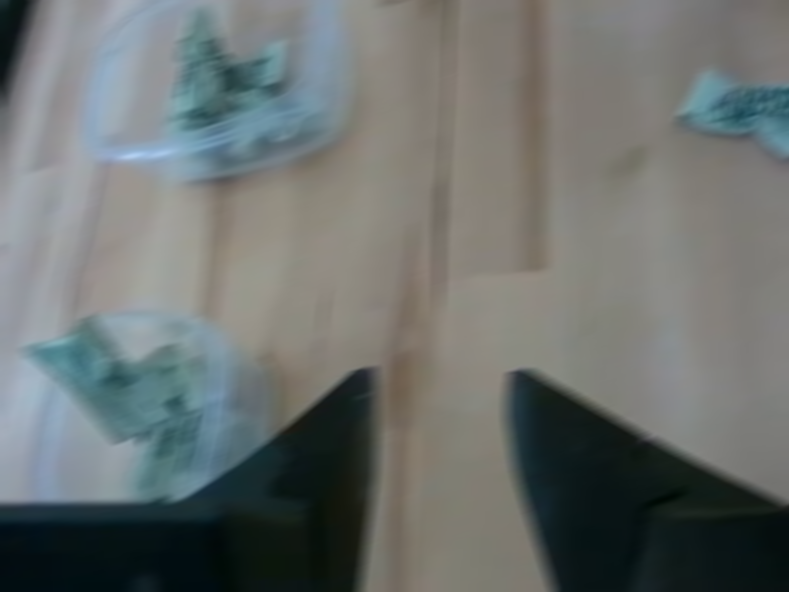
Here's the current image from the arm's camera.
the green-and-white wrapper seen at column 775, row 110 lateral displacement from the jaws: right by 12.5 cm
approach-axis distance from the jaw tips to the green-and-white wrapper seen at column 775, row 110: 10.5 cm
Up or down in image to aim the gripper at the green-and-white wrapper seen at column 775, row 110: up
